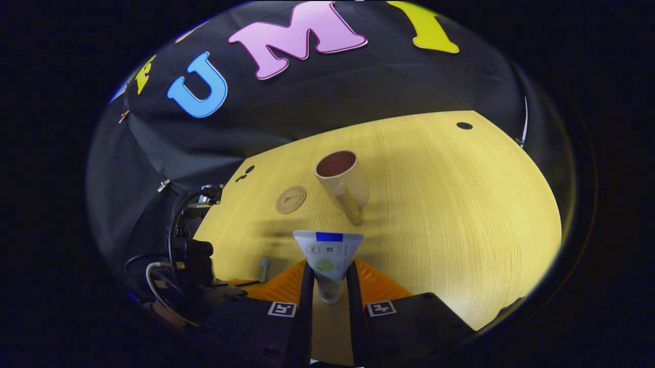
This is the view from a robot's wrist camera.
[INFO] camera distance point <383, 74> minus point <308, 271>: 25 centimetres
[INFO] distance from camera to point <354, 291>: 8 centimetres
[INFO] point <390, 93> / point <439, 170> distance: 35 centimetres
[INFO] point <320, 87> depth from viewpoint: 44 centimetres
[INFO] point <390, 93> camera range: 43 centimetres
